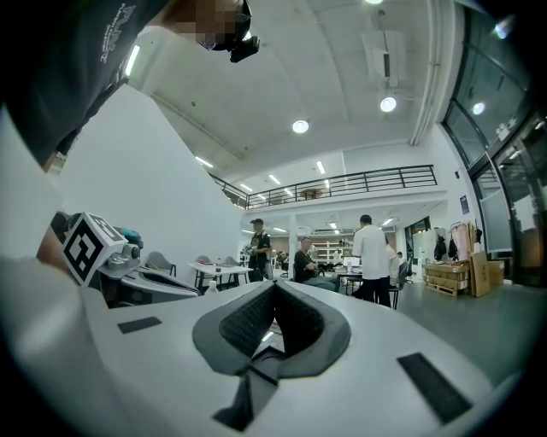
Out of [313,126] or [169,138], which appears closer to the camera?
[169,138]

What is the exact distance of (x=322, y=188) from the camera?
463.9 cm

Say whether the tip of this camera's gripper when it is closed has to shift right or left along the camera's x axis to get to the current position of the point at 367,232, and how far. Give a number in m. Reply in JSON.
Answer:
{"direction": "right", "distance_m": 1.150}

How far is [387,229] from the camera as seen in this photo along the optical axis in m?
5.874

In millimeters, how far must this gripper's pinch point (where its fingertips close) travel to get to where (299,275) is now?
2234

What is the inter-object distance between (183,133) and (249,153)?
11.543 ft

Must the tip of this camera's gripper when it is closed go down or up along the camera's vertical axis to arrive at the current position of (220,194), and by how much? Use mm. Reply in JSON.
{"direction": "up", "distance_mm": 659}

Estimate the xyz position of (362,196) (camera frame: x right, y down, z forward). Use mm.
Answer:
(2671, -641, 3432)

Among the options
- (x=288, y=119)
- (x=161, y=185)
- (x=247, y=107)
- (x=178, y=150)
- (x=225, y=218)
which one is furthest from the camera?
(x=288, y=119)

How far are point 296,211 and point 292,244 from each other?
3.931ft

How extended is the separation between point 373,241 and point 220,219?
10.117 ft

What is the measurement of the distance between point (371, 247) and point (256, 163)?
618.1 cm

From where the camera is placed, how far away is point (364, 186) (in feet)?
12.388

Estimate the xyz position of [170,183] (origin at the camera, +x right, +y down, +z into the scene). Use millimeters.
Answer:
(-1947, -639, 1998)

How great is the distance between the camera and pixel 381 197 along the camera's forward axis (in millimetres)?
3178

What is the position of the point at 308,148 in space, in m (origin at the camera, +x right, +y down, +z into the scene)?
(1.445, -2.924, 4.913)

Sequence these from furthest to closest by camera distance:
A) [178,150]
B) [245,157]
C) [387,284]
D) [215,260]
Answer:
[245,157] → [215,260] → [178,150] → [387,284]

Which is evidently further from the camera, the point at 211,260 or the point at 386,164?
the point at 386,164

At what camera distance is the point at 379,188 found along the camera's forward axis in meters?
3.526

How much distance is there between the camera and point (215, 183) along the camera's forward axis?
3011 mm

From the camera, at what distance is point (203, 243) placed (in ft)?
8.445

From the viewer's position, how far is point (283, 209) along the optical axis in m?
4.859

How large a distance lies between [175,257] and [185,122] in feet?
18.910

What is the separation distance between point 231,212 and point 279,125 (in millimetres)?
4119

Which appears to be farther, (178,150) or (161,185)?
(178,150)

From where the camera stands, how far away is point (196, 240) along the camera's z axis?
241.5 centimetres

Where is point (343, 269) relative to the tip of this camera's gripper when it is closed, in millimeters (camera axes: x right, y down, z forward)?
(1034, 716, 1614)
